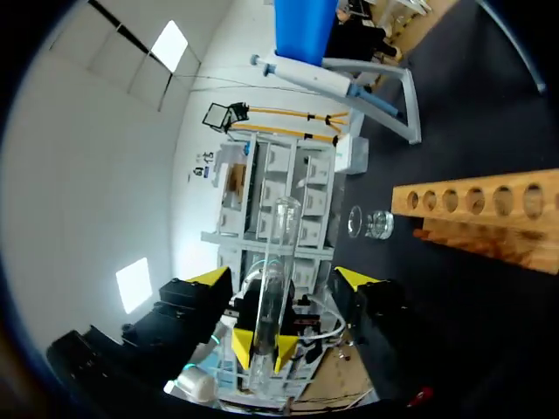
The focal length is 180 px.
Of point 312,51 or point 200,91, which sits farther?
point 200,91

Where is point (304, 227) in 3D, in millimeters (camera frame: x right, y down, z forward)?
(212, 235, 1843)

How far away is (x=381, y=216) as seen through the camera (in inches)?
13.17

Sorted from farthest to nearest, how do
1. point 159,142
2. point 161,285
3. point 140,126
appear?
point 161,285 > point 159,142 > point 140,126

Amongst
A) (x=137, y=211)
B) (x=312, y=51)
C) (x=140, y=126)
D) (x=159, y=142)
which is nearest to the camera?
(x=312, y=51)

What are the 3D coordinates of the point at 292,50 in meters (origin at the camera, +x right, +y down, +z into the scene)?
(0.012, -0.207, 0.184)

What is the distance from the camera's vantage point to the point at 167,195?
7.515 feet

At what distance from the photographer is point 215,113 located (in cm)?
155.8

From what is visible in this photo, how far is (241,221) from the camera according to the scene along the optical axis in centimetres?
185.3

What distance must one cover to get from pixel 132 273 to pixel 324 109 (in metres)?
3.221

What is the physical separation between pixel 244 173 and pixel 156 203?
4.332ft

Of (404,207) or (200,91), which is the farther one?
(200,91)

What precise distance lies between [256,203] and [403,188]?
6.942 ft

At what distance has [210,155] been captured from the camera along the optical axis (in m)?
2.307

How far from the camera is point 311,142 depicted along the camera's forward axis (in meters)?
2.156

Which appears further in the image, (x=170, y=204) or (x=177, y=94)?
(x=170, y=204)

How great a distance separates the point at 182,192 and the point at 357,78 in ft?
9.315

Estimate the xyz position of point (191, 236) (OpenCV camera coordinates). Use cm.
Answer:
(-131.9, 46.3, 240.0)

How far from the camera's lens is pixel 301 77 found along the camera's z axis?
0.667 feet

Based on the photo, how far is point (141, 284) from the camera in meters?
1.665

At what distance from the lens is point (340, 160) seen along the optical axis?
54.6 cm

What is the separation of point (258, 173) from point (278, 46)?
81.78 inches

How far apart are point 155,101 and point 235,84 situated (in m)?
1.189
